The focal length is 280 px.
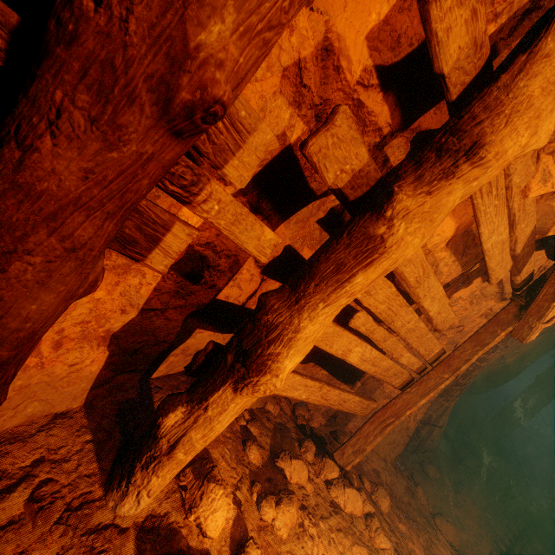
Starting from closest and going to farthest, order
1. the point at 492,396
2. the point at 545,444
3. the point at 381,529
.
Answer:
1. the point at 381,529
2. the point at 545,444
3. the point at 492,396

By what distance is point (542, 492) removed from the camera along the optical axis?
21.5 ft

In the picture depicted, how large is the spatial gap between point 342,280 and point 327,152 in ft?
1.90

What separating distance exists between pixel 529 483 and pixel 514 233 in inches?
315

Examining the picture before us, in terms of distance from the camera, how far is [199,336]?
2.34 metres

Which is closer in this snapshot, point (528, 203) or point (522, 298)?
point (528, 203)

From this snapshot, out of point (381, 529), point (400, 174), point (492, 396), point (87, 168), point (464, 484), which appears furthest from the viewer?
point (492, 396)

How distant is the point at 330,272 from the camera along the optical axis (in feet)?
4.31

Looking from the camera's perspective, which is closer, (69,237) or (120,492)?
(69,237)

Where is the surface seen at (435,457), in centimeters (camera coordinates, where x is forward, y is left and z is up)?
(584, -333, -378)

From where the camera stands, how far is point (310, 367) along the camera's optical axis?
3830mm

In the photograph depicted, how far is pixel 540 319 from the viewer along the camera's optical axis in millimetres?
2773

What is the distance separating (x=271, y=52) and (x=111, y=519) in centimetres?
256

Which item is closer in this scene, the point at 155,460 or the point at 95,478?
the point at 155,460

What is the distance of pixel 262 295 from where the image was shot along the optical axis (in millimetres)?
1460

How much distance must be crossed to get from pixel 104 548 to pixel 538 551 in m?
7.68

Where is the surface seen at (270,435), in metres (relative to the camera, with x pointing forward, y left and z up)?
(3.25, 0.09, -1.85)

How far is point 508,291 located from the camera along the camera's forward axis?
3879mm

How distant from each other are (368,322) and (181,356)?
5.27ft

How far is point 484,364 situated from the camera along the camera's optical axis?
505cm

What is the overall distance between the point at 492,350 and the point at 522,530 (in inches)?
146

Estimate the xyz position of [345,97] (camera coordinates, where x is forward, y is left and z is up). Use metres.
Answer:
(1.47, -0.36, 0.95)

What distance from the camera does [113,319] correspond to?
1717 mm
